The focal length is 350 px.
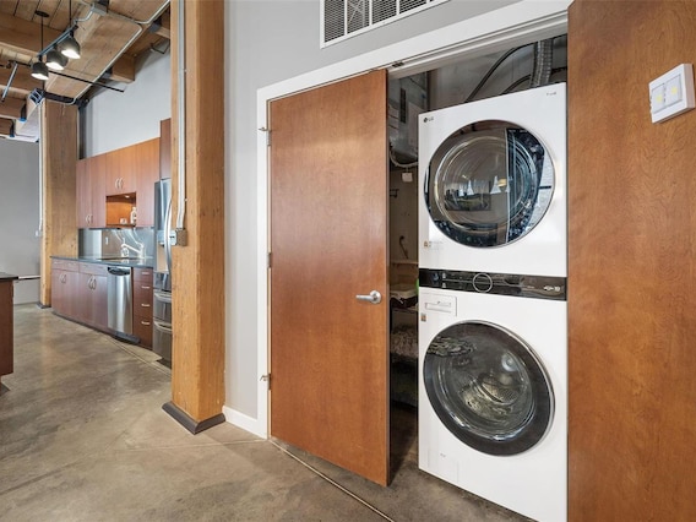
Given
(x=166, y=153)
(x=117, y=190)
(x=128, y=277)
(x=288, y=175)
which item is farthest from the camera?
(x=117, y=190)

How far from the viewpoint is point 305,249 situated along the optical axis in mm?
1998

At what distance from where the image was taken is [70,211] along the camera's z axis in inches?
238

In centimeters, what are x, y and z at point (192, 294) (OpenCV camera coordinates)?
(-99, 22, 230)

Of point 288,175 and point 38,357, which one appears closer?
point 288,175

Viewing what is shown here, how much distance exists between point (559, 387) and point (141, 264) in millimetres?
4147

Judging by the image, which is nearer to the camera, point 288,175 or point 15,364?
point 288,175

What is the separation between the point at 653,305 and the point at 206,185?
2.29 metres

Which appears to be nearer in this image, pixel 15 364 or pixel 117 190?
pixel 15 364

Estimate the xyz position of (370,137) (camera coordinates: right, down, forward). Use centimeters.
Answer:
(11, -60, 171)

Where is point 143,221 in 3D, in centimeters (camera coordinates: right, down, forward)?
(-243, -48, 431)

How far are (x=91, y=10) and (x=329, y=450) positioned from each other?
13.2 ft

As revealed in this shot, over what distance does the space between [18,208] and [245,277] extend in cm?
689

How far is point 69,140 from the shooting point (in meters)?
5.95

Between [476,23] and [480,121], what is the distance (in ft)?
1.26

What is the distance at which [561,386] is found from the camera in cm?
137

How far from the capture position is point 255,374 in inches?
89.5

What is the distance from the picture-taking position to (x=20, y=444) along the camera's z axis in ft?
7.06

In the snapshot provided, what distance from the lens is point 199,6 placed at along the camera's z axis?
2.24m

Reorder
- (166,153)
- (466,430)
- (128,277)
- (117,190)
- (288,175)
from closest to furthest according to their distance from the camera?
1. (466,430)
2. (288,175)
3. (166,153)
4. (128,277)
5. (117,190)

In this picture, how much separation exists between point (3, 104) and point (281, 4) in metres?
6.71

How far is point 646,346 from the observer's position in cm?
97

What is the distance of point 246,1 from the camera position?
225 centimetres
